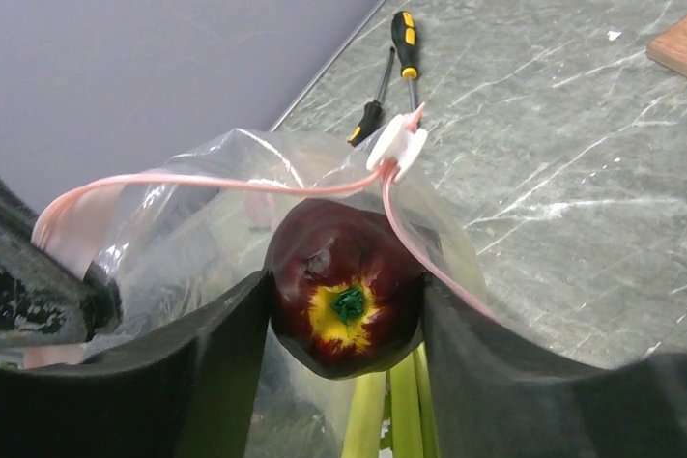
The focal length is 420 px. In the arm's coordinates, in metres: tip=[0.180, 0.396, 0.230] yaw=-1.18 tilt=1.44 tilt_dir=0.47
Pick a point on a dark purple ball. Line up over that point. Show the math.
Dark purple ball: pixel (345, 261)
Going straight down, the gripper lands at: (345, 282)
Error right in the image ≈ 0.014 m
Error up in the image ≈ -0.003 m
Image right, in the arm's axes = (cos(yaw), sin(yaw)) = (cos(-1.18), sin(-1.18)) = (0.381, -0.925)
Image up, in the arm's axes = (-sin(yaw), cos(yaw)) = (0.925, 0.381)
Move = error right × image right + error up × image up = 0.014 × (0.381, -0.925) + (-0.003) × (0.925, 0.381) = (0.003, -0.014) m
Target = tip + move = (0.180, 0.396) + (0.003, -0.014) = (0.183, 0.382) m
Distance to move = √(0.003² + (-0.014)²) = 0.014 m
Lined up before moving (within 0.02 m)? 0.014 < 0.02, so yes
